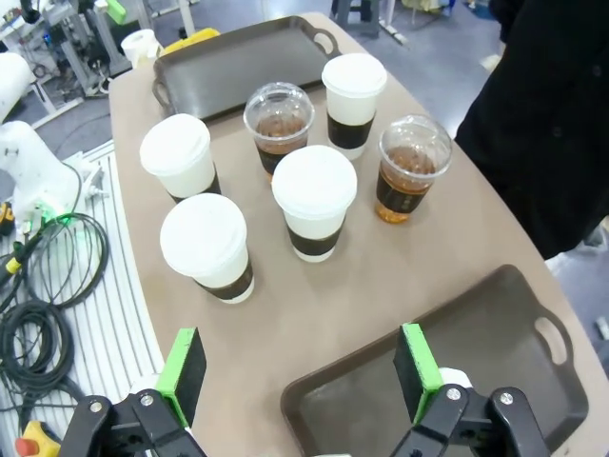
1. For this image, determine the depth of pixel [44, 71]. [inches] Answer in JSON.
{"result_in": 78.8}
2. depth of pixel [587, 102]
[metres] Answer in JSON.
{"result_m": 0.331}
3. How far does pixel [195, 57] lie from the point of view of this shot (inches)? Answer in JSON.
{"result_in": 28.4}
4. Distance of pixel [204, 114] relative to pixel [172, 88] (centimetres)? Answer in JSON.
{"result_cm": 13.7}
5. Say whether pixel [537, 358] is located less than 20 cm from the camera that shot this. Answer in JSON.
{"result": false}
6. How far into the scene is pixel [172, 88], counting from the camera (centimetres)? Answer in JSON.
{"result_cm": 67.0}
